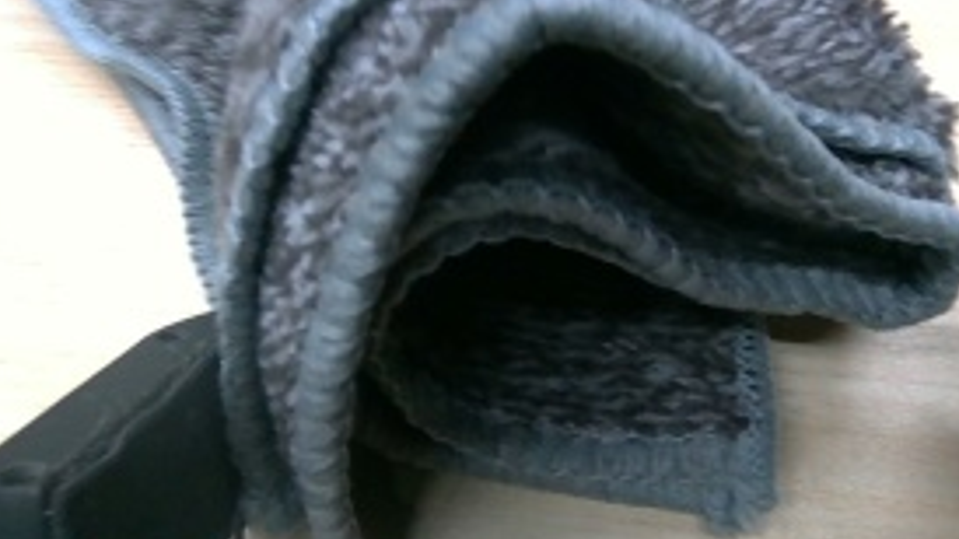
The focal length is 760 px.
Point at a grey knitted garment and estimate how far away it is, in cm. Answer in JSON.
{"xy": [547, 113], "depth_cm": 6.5}
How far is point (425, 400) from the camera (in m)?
0.081
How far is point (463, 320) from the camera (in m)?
0.087
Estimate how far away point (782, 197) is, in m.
0.069
